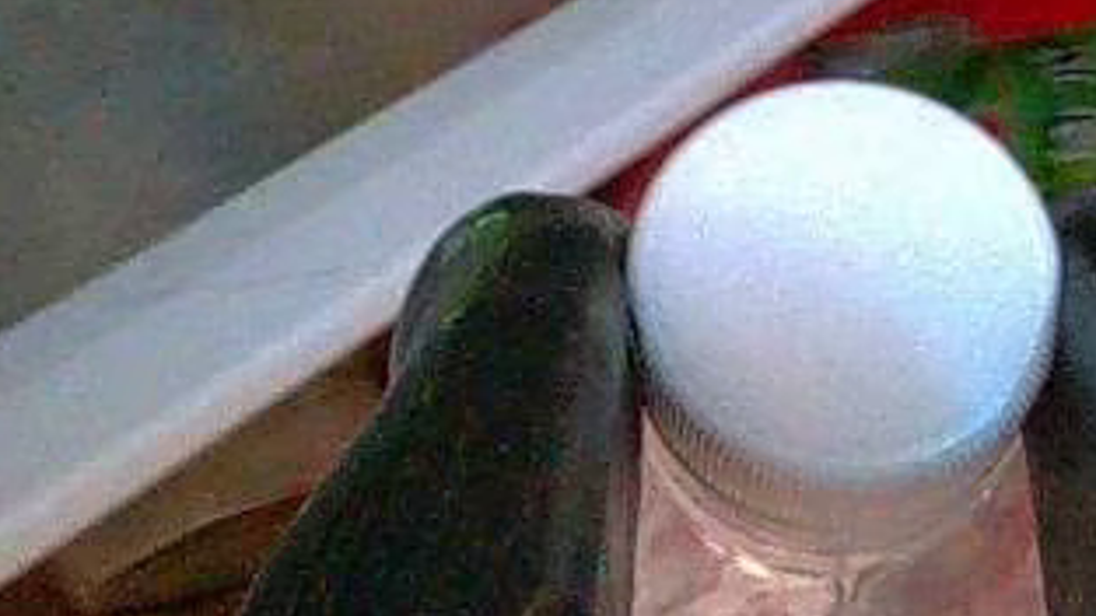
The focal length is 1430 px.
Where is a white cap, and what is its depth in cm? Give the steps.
Pixel: (845, 253)
Edge pixels: (842, 85), (842, 547)
Apparent span = 547 - 85 = 462 px
True span ~ 3.1 cm
Depth = focal length * true span / apparent span = 1430 * 3.1 / 462 = 9.6 cm
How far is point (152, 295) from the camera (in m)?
0.20
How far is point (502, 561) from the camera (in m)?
0.06
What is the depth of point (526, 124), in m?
0.22
